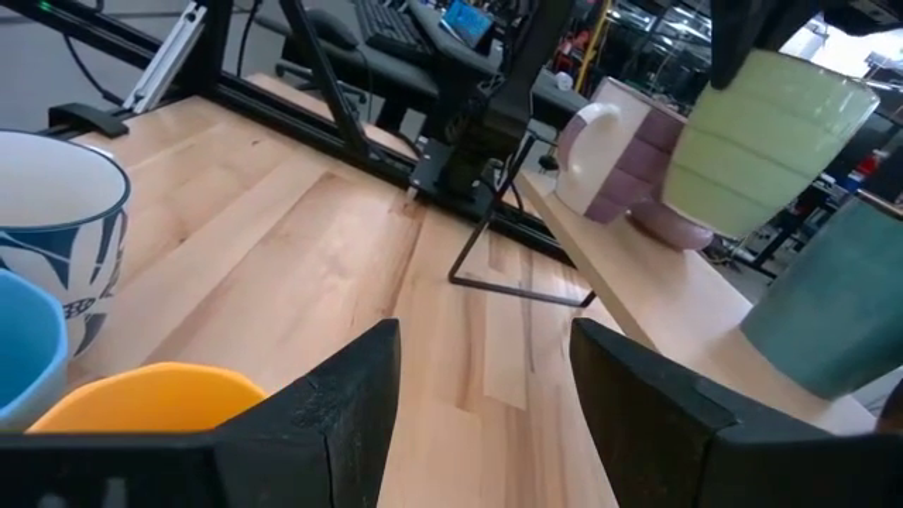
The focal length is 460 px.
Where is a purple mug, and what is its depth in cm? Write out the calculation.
Pixel: (620, 155)
Edges: (580, 213), (644, 95)
Apparent size = √((644 - 580)² + (213 - 95)²) = 134 px
Actual size ≈ 10.3 cm
Depth = focal length · actual size / apparent size = 460 · 10.3 / 134 = 35.4 cm
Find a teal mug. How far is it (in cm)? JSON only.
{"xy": [840, 305], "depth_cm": 29.5}
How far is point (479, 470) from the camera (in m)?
0.323
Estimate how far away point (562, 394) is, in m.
0.430
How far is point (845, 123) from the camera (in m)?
0.257
